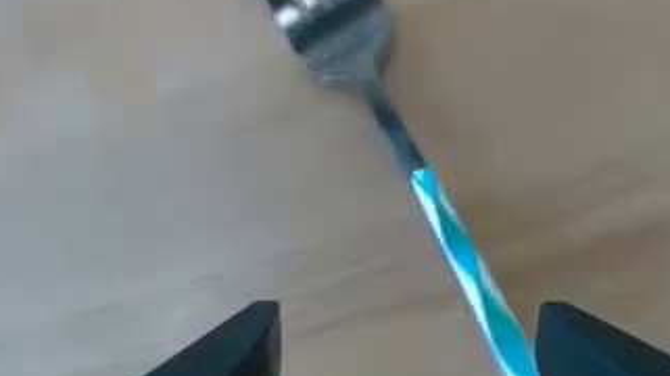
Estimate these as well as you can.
<question>Along the viewing direction, how far away is the silver fork at [314, 7] in cm? Answer in a sentence.</question>
<answer>The z-distance from the camera to the silver fork at [314, 7] is 16.3 cm.</answer>
<question>Is it the case that the spot at pixel [639, 99] lies farther from the camera than the spot at pixel [13, 312]? True or false?</question>
<answer>False.</answer>
<question>How far into the scene is the spot at pixel [620, 19], counting from the camera in cm? Answer in a sentence.</question>
<answer>The estimated depth of the spot at pixel [620, 19] from the camera is 15.1 cm.</answer>
<question>i need the depth for the spot at pixel [72, 374]
Give it in cm. Answer in a sentence.</question>
<answer>From where the picture was taken, the spot at pixel [72, 374] is about 18.2 cm away.</answer>
<question>the spot at pixel [357, 109] further than 40 cm from cam
True or false?</question>
<answer>False.</answer>
